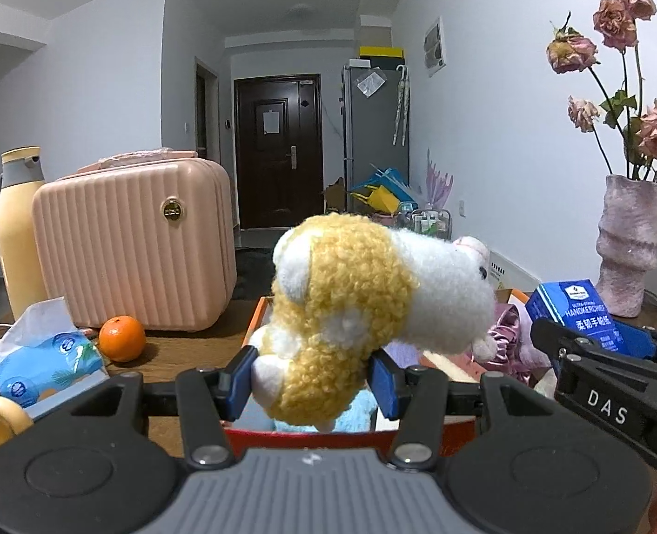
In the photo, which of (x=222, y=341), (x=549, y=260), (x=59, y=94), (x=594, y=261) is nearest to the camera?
(x=222, y=341)

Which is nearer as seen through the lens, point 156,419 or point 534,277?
point 156,419

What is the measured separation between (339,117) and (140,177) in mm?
4435

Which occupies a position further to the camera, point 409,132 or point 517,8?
point 409,132

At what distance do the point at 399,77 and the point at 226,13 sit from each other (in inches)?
83.65

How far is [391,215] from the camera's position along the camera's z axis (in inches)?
97.65

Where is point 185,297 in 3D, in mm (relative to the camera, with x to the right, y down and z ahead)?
(-185, 39, 425)

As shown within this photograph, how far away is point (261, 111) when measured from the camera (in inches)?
169.65

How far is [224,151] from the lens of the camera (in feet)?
13.275

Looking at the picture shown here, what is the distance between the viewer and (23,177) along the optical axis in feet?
1.311

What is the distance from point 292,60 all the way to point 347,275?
15.829ft

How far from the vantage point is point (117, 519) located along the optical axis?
3.5 cm

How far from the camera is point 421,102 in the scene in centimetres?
236.2

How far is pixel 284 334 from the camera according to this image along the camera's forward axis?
13.3cm

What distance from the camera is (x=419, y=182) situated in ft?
8.427

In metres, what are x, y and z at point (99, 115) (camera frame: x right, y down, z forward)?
(-1.856, -1.248, 2.197)

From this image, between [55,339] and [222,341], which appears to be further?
[222,341]

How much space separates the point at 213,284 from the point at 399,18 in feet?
10.722

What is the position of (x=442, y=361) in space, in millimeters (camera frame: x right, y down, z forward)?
(97, 79, 277)

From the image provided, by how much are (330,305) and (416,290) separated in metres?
0.036

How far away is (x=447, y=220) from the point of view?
1943mm

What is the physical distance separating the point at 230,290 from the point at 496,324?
0.369 metres

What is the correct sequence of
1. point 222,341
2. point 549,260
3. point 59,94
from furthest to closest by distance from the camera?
point 59,94 → point 549,260 → point 222,341
